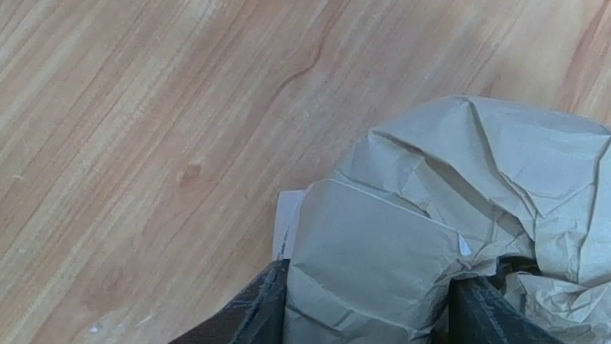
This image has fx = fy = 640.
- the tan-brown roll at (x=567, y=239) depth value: 5 inches
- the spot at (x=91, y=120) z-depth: 9 inches
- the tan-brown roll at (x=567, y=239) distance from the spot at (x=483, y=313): 1 inch
